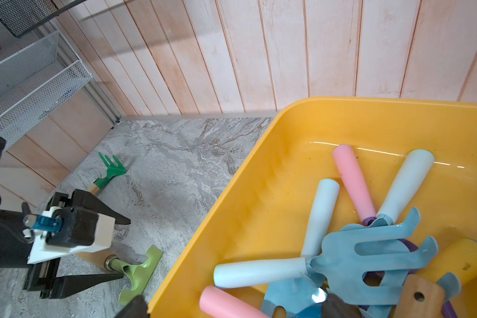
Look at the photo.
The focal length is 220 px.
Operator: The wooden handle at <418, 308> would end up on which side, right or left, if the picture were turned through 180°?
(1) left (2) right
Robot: 1
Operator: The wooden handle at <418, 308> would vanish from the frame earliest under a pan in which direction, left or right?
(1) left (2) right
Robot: 1
